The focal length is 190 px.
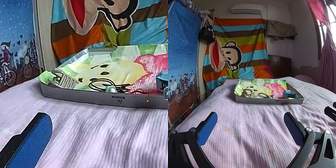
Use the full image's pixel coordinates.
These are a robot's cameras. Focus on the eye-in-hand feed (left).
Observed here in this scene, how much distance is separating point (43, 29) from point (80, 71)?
1.12 meters

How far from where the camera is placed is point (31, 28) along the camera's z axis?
133.4 cm

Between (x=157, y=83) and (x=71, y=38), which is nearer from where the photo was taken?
(x=157, y=83)

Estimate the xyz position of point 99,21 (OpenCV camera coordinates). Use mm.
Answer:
(108, -481, 1429)

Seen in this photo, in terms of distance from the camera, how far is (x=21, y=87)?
1.480ft

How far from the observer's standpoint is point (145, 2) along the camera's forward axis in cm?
141.7

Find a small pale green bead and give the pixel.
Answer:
(112,89)

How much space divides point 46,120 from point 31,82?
38.3 cm

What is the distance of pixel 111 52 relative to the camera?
0.57 meters

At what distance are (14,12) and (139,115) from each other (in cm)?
112.2

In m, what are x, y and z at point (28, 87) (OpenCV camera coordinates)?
(-0.133, 0.010, 0.450)

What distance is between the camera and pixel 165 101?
0.30m

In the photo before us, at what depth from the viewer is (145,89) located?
380 mm

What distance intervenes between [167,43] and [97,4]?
0.66m

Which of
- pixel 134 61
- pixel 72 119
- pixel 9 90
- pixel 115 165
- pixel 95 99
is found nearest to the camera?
pixel 115 165

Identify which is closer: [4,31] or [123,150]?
[123,150]

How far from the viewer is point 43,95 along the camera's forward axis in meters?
0.43

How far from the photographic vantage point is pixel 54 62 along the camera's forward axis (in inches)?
65.77
